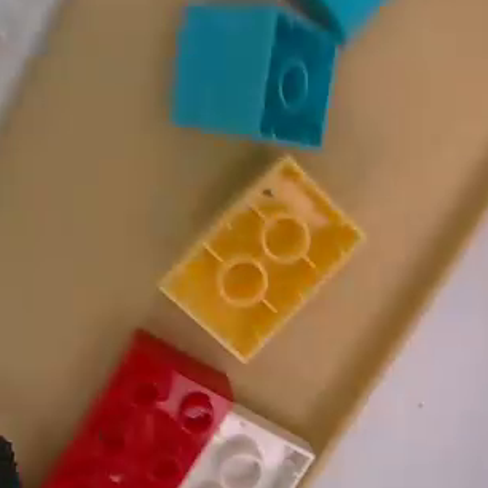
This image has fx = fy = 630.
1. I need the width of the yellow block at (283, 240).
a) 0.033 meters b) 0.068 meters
a
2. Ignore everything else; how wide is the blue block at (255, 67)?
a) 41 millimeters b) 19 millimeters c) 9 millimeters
a
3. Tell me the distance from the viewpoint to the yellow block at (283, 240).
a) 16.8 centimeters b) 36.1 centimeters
a
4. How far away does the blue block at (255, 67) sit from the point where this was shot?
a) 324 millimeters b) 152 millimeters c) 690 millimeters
b
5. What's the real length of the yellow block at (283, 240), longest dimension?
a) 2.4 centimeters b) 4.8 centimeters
b
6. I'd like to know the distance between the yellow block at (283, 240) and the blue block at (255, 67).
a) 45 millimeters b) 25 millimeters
a
